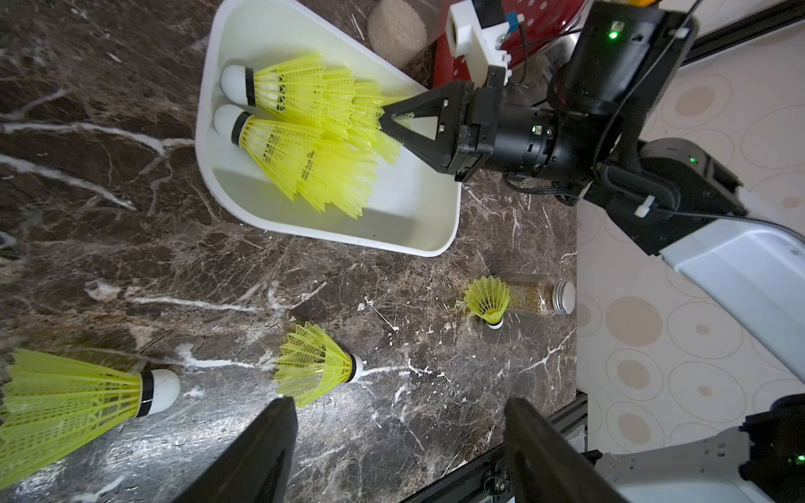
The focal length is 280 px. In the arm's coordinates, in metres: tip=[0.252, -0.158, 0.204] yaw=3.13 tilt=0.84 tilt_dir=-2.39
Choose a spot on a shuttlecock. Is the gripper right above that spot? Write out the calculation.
Shuttlecock: at (68, 399)
Where the gripper would land: (259, 325)
Offset right in the image: about -0.103 m
Offset up in the image: about -0.019 m
Image right, in the arm's axes = (cos(yaw), sin(yaw)) = (cos(3.13), sin(3.13)) = (-1.000, 0.012)
Image up, in the arm's axes = (-sin(yaw), cos(yaw)) = (-0.012, -1.000)
Move = offset right * image right + offset up * image up = -0.103 * (-1.000, 0.012) + (-0.019) * (-0.012, -1.000) = (0.103, 0.018) m
Goal = tip + move = (0.252, -0.158) + (0.103, 0.018) = (0.355, -0.140) m
Length of the move = sqrt(0.103^2 + 0.018^2) = 0.105 m
Lined up (within 0.02 m)? 0.105 >= 0.02, so no
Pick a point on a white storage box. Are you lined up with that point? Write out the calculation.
White storage box: at (264, 32)
Where the gripper would land: (259, 325)
Offset right in the image: about -0.014 m
Offset up in the image: about 0.217 m
Image right, in the arm's axes = (cos(yaw), sin(yaw)) = (cos(3.13), sin(3.13)) = (-1.000, 0.012)
Image up, in the arm's axes = (-sin(yaw), cos(yaw)) = (-0.012, -1.000)
Move = offset right * image right + offset up * image up = -0.014 * (-1.000, 0.012) + 0.217 * (-0.012, -1.000) = (0.011, -0.217) m
Goal = tip + move = (0.252, -0.158) + (0.011, -0.217) = (0.263, -0.375) m
Length of the move = sqrt(0.011^2 + (-0.217)^2) = 0.217 m
Lined up (within 0.02 m)? 0.217 >= 0.02, so no
